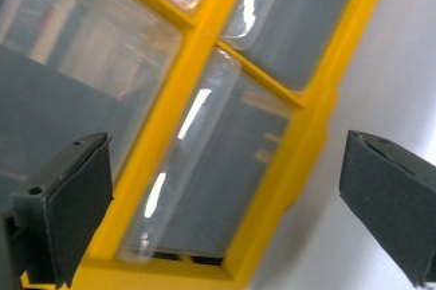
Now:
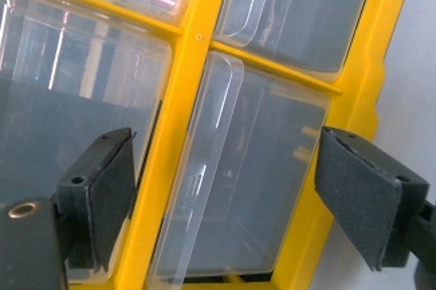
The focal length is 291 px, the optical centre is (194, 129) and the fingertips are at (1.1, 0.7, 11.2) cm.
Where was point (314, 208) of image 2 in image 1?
[267, 206]
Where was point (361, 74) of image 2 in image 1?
[321, 94]
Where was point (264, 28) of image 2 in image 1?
[261, 38]
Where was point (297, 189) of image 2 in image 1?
[254, 187]
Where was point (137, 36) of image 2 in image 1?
[153, 21]
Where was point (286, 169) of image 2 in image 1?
[247, 168]
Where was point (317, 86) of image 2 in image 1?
[287, 98]
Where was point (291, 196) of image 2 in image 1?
[248, 193]
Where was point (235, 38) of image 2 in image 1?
[236, 40]
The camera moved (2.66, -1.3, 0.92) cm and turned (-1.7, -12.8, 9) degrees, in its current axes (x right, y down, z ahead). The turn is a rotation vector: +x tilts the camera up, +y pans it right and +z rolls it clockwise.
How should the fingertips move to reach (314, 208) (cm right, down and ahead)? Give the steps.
In image 1: (267, 206)
Lens distortion: small
Corrected for the turn = (267, 206) rotated by (1.7, 12.8, -9) degrees = (352, 185)
Shift in x = 352 - 314 = 38 px
Pixels from centre = 352 - 194 = 158 px
Depth = (focal length × move right - pixels from centre × move ahead) / shift = (291 × 2.66 - 158 × 0.92) / 38 = (774.06 - 145.36) / 38 = 628.7 / 38 = 16.5 cm
Right of the camera = (x - centre x) × depth / focal length = (314 - 194) × 16.5 / 291 = 6.8 cm
Down from the camera = (y - centre y) × depth / focal length = (208 - 129) × 16.5 / 291 = 4.5 cm
Offset = (right, down, depth) - fingertips = (6.8, 4.5, 16.5) - (1.1, 0.7, 11.2) = (5.7, 3.8, 5.3) cm
Would the fingertips close on that exact spot? no
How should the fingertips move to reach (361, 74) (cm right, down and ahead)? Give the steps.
In image 1: (321, 94)
Lens distortion: small
Corrected for the turn = (321, 94) rotated by (1.7, 12.8, -9) degrees = (400, 52)
Shift in x = 400 - 361 = 39 px
Pixels from centre = 400 - 194 = 206 px
Depth = (focal length × move right - pixels from centre × move ahead) / shift = (291 × 2.66 - 206 × 0.92) / 39 = (774.06 - 189.52) / 39 = 584.54 / 39 = 15.0 cm
Right of the camera = (x - centre x) × depth / focal length = (361 - 194) × 15.0 / 291 = 8.6 cm
Down from the camera = (y - centre y) × depth / focal length = (74 - 129) × 15.0 / 291 = -2.8 cm
Offset = (right, down, depth) - fingertips = (8.6, -2.8, 15.0) - (1.1, 0.7, 11.2) = (7.5, -3.5, 3.8) cm
Would the fingertips close on that exact spot? no
